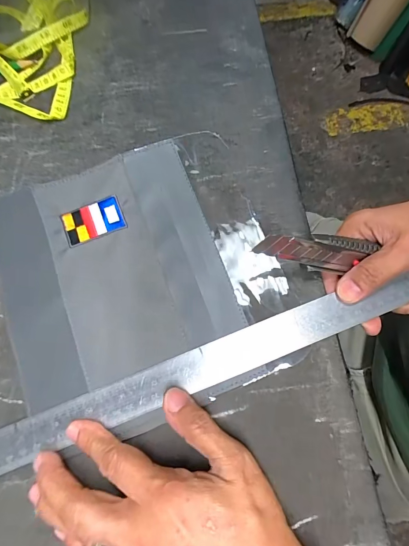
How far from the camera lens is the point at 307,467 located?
220 millimetres

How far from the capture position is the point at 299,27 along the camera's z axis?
1.486 metres

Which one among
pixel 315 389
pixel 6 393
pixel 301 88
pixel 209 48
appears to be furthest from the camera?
pixel 301 88

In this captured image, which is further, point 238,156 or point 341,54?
point 341,54

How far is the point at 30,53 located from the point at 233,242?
285mm

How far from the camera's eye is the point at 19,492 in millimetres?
237

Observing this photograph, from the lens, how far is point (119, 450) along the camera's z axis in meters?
0.214

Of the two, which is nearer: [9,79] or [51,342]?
[51,342]

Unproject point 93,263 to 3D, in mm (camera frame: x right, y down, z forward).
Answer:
(-89, -8, 269)

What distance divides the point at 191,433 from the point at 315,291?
0.138 metres

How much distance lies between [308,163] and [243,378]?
1.243m

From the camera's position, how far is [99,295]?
0.857ft

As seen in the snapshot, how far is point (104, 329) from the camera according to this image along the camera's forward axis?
10.06 inches

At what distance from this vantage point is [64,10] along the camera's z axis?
360 mm

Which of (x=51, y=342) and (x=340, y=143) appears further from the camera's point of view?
(x=340, y=143)

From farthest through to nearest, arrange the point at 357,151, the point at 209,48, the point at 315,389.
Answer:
the point at 357,151
the point at 209,48
the point at 315,389

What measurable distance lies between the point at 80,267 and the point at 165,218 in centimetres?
8.1

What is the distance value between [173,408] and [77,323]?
0.333 ft

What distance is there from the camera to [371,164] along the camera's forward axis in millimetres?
1227

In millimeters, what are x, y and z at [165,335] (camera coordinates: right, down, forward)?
(-29, 49, 251)

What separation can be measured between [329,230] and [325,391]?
0.958ft

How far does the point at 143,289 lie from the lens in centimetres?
26.0

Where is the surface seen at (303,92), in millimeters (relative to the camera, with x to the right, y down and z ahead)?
(448, -815, 1383)
